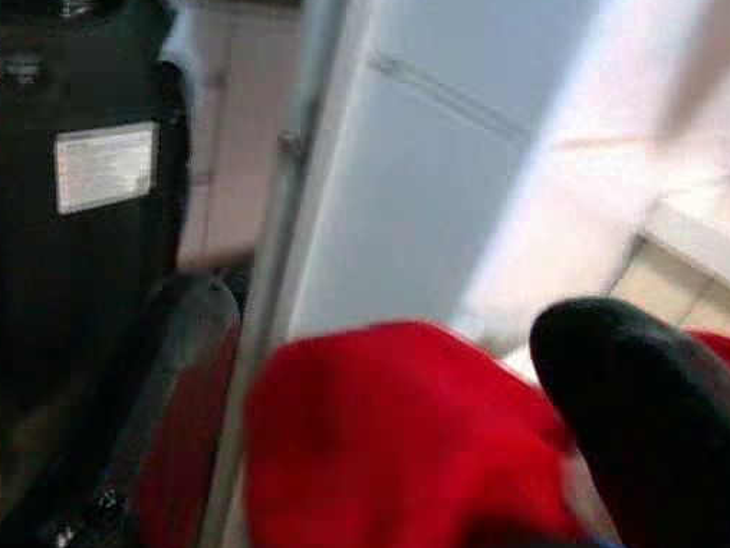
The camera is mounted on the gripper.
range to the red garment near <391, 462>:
8.3 inches
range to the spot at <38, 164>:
13.5 inches
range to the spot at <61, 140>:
13.6 inches
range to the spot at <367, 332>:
10.5 inches
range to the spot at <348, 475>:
8.3 inches
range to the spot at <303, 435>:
9.1 inches
